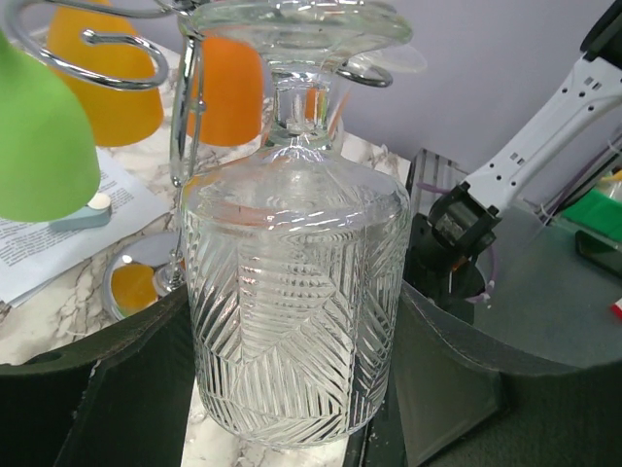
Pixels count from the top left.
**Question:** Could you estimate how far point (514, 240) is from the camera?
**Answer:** Its depth is about 71.2 cm.

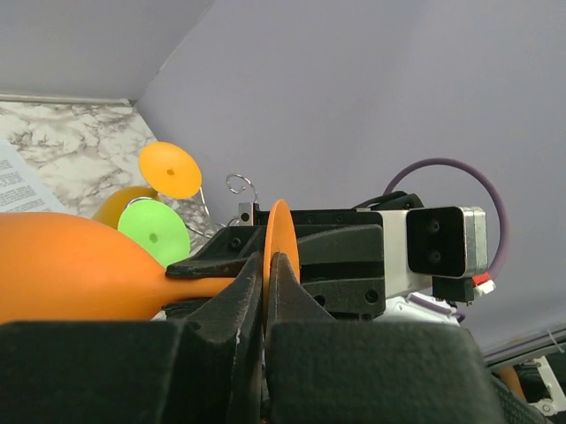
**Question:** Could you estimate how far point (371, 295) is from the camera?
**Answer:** Its depth is about 20.7 cm.

